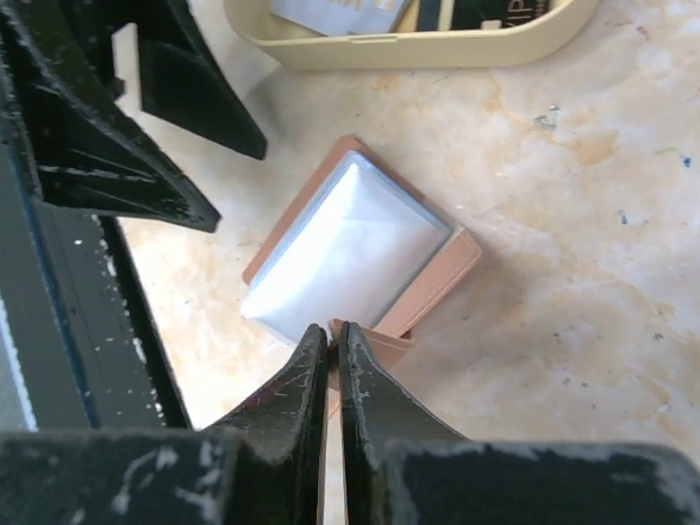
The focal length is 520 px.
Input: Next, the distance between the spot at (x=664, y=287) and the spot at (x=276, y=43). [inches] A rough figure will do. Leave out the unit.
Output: 8
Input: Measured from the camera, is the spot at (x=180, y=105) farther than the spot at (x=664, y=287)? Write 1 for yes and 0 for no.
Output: 1
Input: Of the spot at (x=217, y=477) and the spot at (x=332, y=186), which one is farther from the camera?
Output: spot at (x=332, y=186)
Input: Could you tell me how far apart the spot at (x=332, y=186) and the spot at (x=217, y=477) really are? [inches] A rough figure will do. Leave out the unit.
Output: 9
